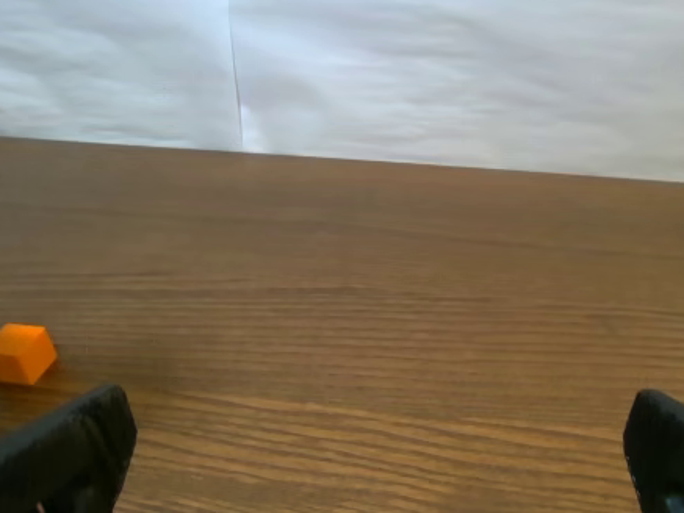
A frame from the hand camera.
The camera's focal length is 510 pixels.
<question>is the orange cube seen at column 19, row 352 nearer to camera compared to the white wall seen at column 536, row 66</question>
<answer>Yes</answer>
